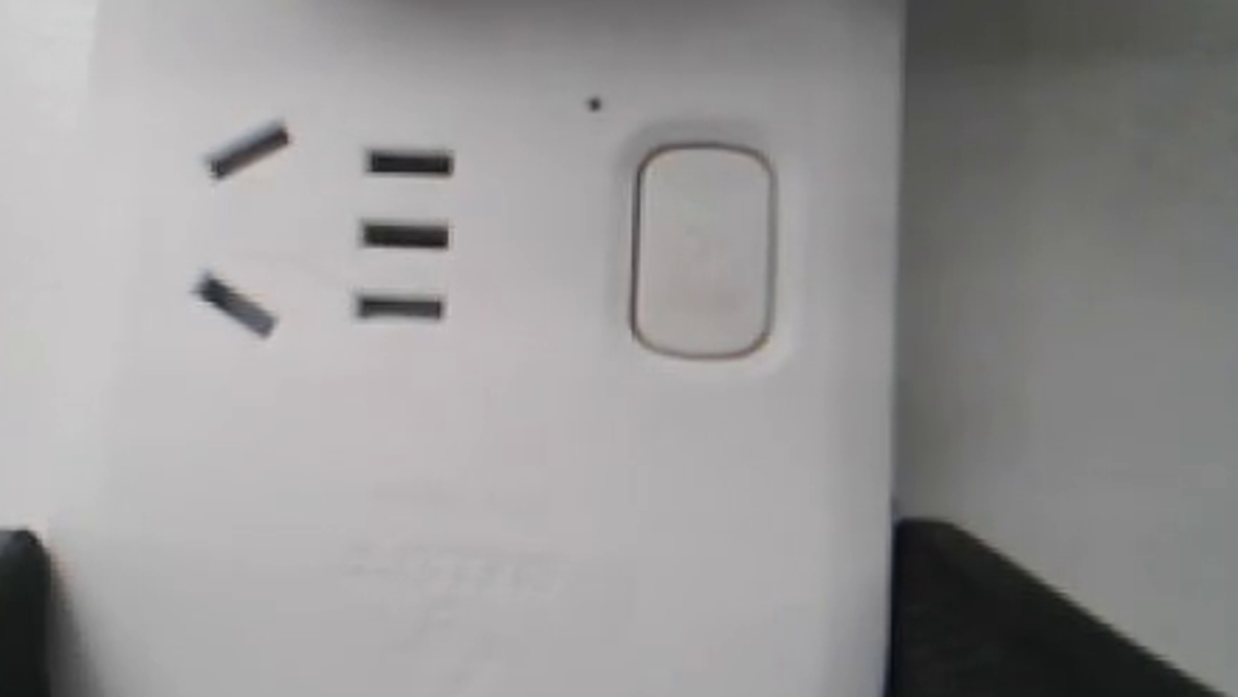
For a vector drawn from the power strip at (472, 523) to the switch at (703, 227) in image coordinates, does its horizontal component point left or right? right
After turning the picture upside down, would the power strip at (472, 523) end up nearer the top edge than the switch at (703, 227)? yes
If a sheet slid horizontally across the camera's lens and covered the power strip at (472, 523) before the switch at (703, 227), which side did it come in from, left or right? left
